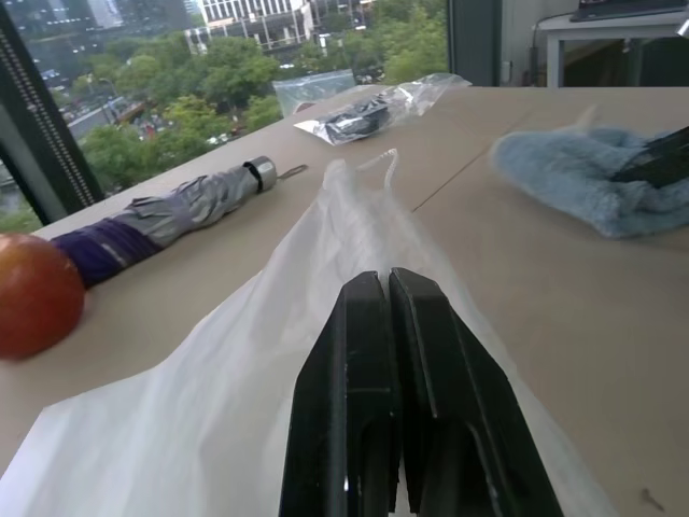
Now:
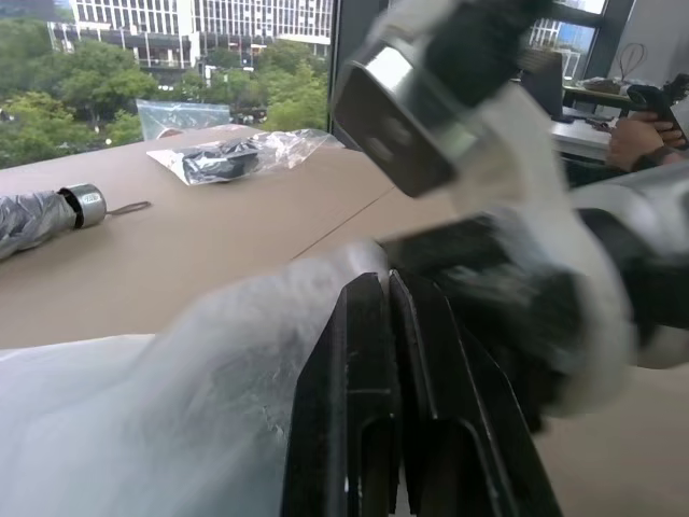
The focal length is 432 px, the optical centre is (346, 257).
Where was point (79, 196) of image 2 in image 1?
[257, 166]
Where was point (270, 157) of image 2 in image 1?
[400, 108]
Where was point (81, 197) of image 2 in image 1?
[259, 167]
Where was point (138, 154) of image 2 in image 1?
[287, 128]
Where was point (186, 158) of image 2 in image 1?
[328, 123]
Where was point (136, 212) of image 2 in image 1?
[297, 174]
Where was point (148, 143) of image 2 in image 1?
[289, 118]
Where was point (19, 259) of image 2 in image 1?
[226, 219]
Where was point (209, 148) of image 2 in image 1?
[345, 110]
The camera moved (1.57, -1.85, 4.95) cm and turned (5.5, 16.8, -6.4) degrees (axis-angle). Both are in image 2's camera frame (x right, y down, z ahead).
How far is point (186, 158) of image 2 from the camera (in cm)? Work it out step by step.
In image 1: (328, 123)
Lens distortion: small
With the camera's turn undone = (328, 123) rotated by (-5.5, -16.8, 6.4) degrees = (212, 153)
Parallax in x = 212 − 186 = 26 px
Pixels from centre = 212 − 346 = -134 px
Depth = (focal length × move right − pixels from centre × move ahead) / parallax = (432 × 1.57 − (-134) × 4.95) / 26 = (678.24 − (-663.3)) / 26 = 1341.54 / 26 = 51.6 cm
